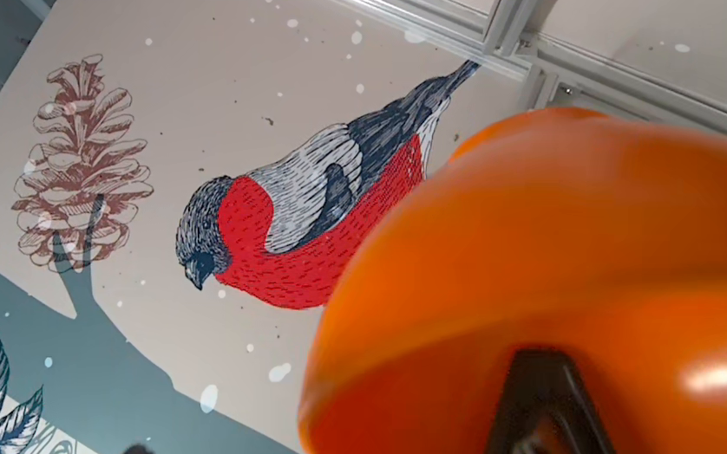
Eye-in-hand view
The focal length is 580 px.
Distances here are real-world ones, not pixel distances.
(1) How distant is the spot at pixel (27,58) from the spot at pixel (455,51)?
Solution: That's roughly 0.524 meters.
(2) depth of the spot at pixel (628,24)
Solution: It's about 0.576 meters away.
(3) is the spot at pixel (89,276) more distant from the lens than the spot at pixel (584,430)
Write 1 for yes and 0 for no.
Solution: 1
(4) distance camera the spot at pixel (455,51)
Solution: Depth: 0.678 meters.
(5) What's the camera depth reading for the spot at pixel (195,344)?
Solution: Its depth is about 0.633 meters.
